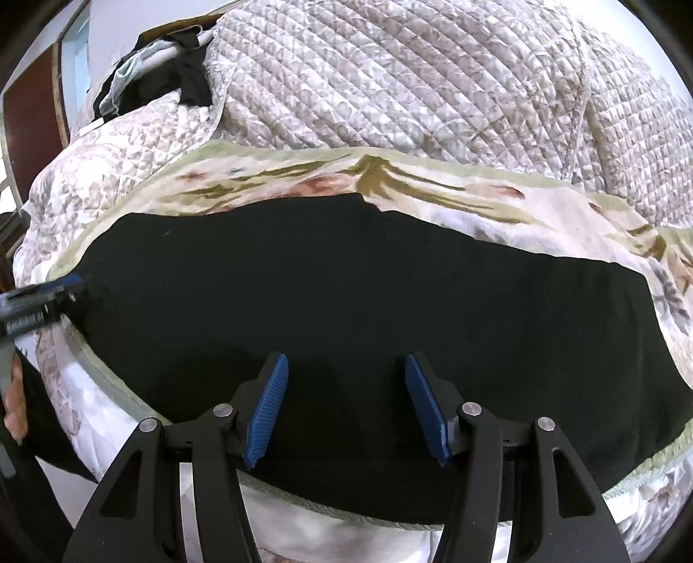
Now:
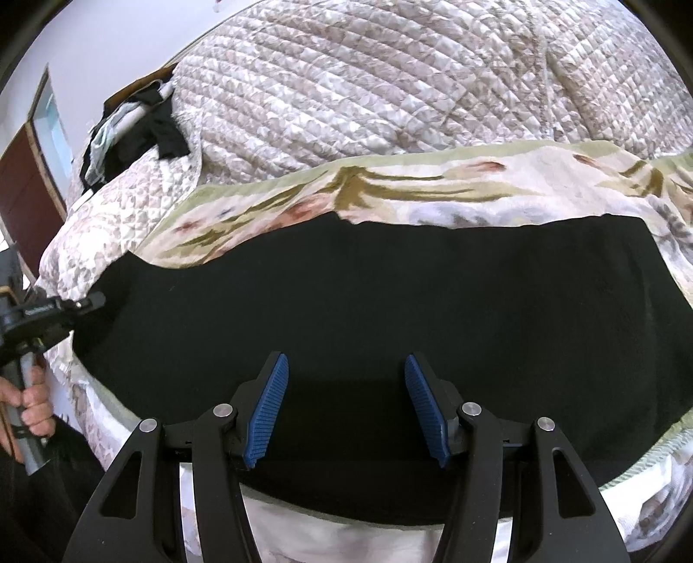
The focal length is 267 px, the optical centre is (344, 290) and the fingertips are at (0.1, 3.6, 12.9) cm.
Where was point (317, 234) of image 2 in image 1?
[338, 212]
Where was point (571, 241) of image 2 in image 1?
[580, 279]
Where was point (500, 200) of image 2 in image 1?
[518, 225]
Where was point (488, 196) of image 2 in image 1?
[507, 218]
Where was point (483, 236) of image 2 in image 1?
[502, 253]
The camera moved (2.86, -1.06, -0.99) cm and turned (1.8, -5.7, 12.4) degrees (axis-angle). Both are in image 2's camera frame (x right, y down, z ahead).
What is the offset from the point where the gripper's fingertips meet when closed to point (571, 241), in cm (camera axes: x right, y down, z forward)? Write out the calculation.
In image 1: (580, 279)
Lens distortion: too large to triangulate
Depth by eye ≈ 14.2 cm
Right of the camera ≈ 16.9 cm
Down from the camera ≈ -3.6 cm
Offset = (right, down, depth) − fingertips = (16.9, -3.6, 14.2) − (0.1, 3.6, 12.9) = (16.8, -7.2, 1.3) cm
Between the fingers? no
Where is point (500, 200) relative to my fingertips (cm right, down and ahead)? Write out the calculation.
In image 1: (518, 225)
Lens distortion: too large to triangulate
Depth by eye ≈ 22.8 cm
Right of the camera ≈ 16.0 cm
Down from the camera ≈ -9.2 cm
Offset = (right, down, depth) − fingertips = (16.0, -9.2, 22.8) − (0.1, 3.6, 12.9) = (15.9, -12.8, 9.9) cm
Between the fingers? no
